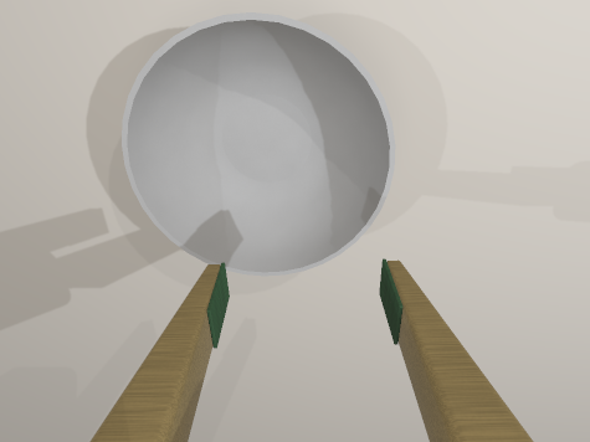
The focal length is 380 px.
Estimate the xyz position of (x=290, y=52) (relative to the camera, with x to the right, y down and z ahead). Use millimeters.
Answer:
(-3, -93, 215)

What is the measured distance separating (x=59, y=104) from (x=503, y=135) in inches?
11.51

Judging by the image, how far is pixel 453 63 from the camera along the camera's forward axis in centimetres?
23.4

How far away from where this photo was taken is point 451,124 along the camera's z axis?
0.826 feet

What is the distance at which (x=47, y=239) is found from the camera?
11.92 inches

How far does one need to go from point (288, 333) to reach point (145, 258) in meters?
0.139

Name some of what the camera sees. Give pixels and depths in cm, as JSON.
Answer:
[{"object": "bowl", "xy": [258, 144], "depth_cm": 25.8}]

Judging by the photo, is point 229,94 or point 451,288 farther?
point 451,288

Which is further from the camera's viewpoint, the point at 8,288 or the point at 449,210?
the point at 8,288

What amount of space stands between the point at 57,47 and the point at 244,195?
0.143 metres

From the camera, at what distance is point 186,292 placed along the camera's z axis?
1.066 feet

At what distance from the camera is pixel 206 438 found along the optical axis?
1.390 feet

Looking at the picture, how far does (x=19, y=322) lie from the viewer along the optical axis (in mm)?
346

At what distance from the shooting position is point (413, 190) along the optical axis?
10.82 inches

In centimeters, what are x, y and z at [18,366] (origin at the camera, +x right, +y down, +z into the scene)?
(-27.0, 14.3, 37.5)

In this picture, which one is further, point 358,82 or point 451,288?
point 451,288

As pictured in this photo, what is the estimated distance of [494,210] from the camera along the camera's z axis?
28.1cm

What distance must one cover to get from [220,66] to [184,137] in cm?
5.0
